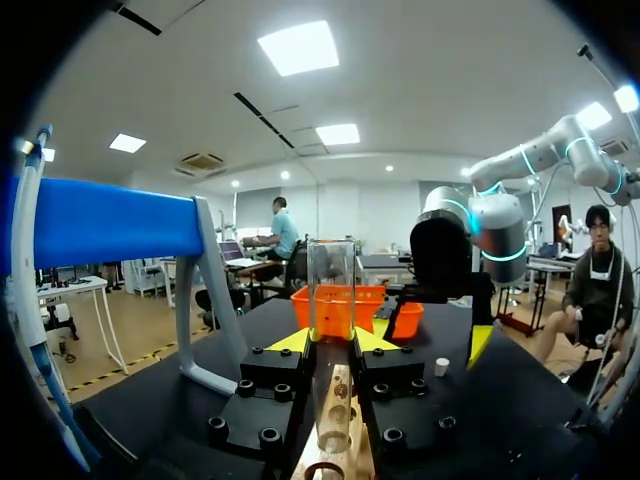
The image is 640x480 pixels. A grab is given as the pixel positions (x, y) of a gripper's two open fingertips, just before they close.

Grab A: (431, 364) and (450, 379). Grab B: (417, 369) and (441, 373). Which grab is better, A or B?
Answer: A

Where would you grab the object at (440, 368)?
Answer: [[428, 369], [452, 373]]

